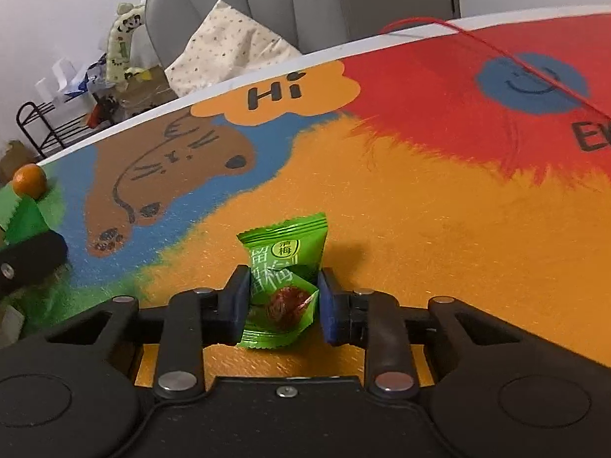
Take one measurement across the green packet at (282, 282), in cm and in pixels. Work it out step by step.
Actual size ≈ 4.9 cm
Opposite edges: (282, 223), (284, 345)
Size in the image = √((284 − 282)² + (345 − 223)²) = 122 px
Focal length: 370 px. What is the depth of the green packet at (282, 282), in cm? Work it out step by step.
Distance from the camera = focal length × actual size ÷ size in the image = 370 × 4.9 ÷ 122 = 14.9 cm
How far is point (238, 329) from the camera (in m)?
0.099
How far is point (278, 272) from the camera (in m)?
0.136
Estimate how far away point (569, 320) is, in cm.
11.9
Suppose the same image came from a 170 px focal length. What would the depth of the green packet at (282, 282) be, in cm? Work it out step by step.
Distance from the camera = focal length × actual size ÷ size in the image = 170 × 4.9 ÷ 122 = 6.8 cm
